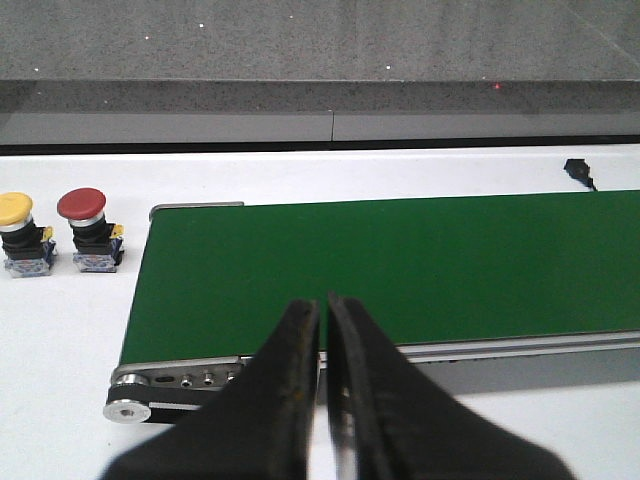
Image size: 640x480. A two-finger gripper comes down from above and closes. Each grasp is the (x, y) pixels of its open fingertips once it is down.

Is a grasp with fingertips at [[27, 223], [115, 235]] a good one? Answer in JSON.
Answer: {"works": false, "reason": "blocked"}

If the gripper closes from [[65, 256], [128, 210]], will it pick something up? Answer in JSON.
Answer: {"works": true}

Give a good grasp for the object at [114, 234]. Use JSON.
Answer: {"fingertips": [[53, 240], [126, 217]]}

